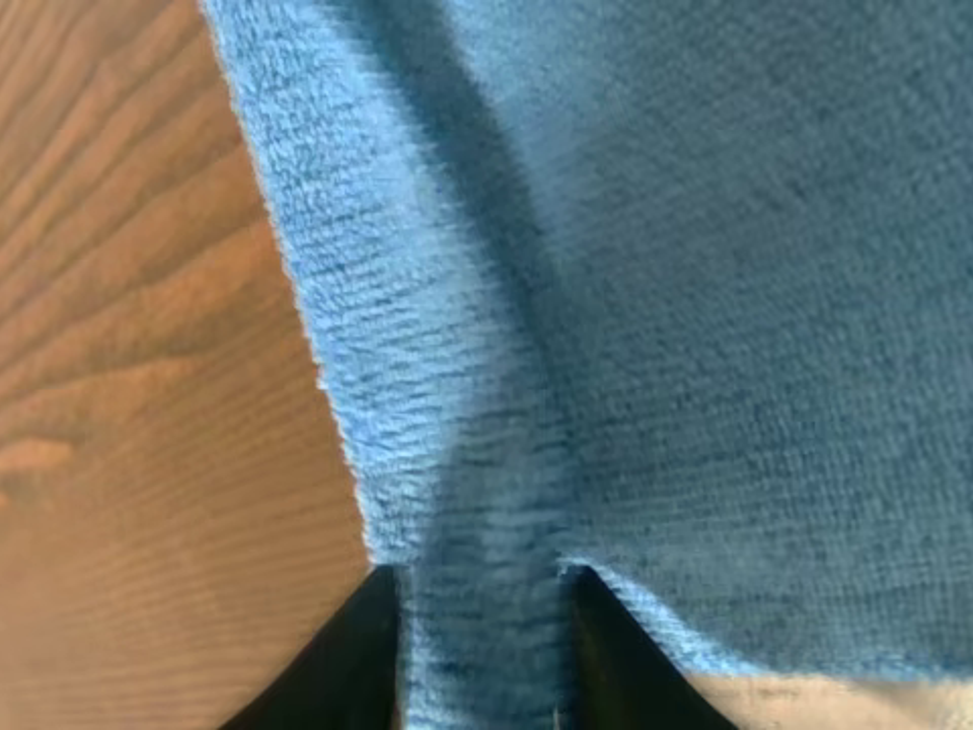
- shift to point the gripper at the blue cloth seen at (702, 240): 3 cm right, 5 cm up
